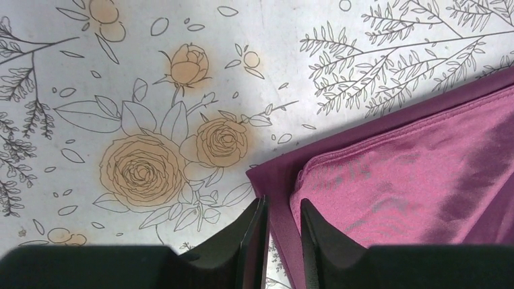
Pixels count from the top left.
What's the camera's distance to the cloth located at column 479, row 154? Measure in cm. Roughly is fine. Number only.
20
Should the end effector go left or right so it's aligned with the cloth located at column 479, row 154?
right
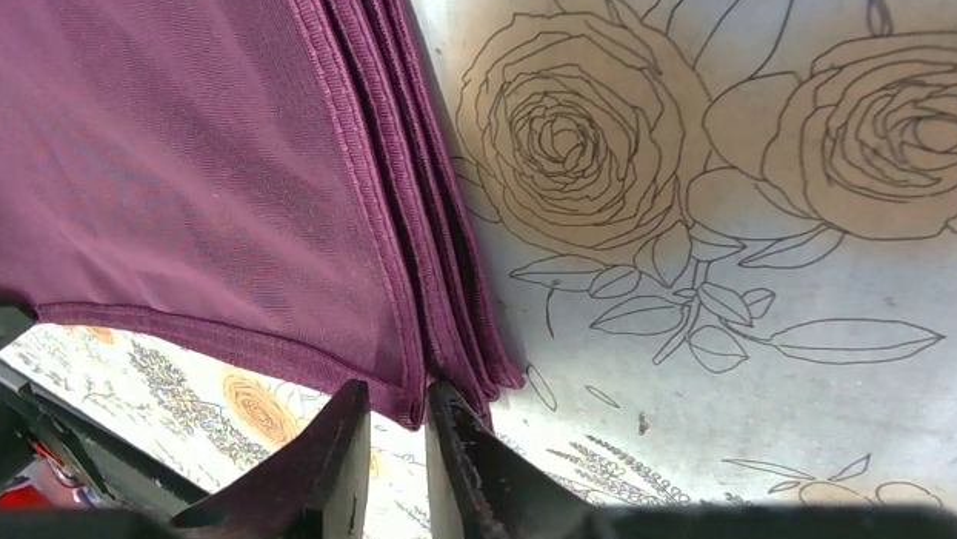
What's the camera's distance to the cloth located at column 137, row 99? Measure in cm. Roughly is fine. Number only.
16
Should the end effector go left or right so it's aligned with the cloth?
left
